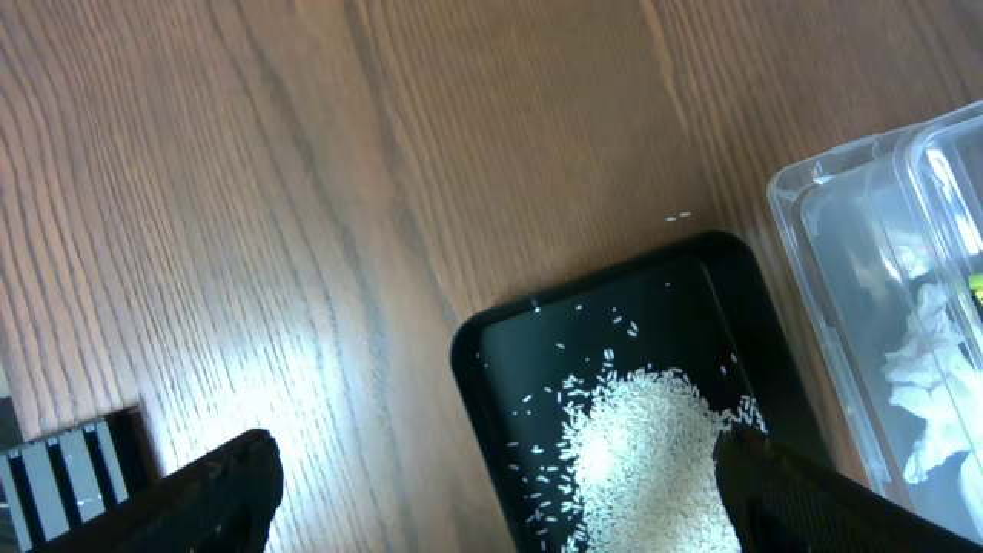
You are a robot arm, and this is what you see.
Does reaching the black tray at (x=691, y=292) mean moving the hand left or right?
right
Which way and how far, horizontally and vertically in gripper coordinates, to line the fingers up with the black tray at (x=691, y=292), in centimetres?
right: 13 cm; down: 8 cm
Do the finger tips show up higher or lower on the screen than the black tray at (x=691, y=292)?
lower
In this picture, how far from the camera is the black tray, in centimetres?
32 cm
